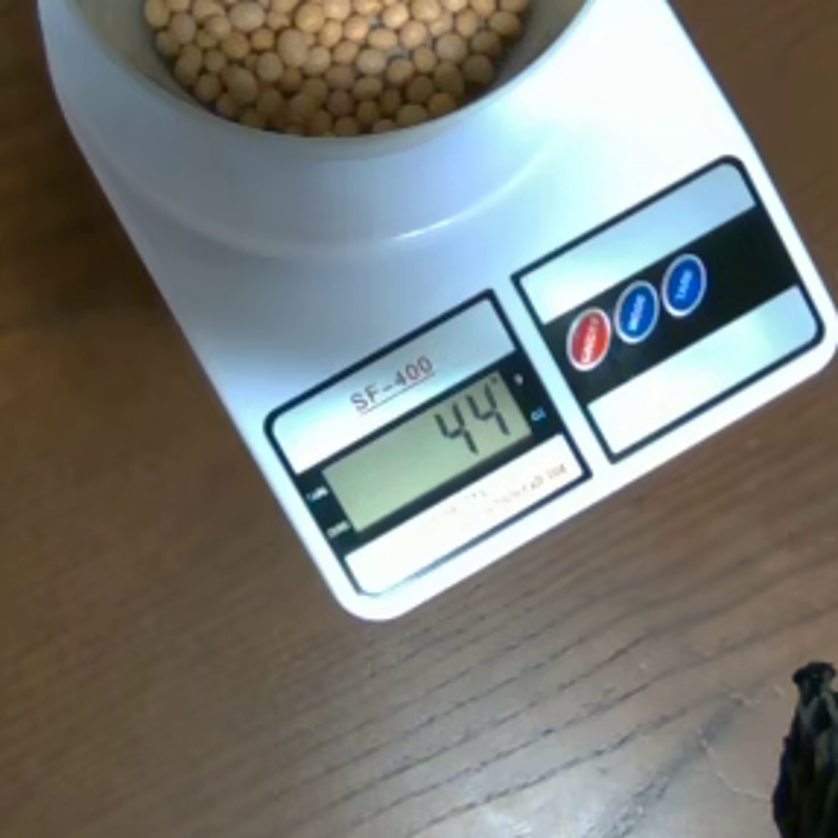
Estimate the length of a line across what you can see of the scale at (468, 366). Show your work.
Physical size ≈ 15.2 cm
Opposite edges: (172, 314), (681, 28)
Size in the image = √((681 - 172)² + (314 - 28)²) = 584 px
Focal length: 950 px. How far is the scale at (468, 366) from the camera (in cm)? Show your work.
Distance = focal length × physical size / size in the image = 950 × 15.2 / 584 = 24.7 cm
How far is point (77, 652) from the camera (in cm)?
25.7
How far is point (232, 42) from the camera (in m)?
0.220
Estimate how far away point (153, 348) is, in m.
0.262
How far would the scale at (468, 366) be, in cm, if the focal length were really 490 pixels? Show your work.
Distance = focal length × physical size / size in the image = 490 × 15.2 / 584 = 12.8 cm
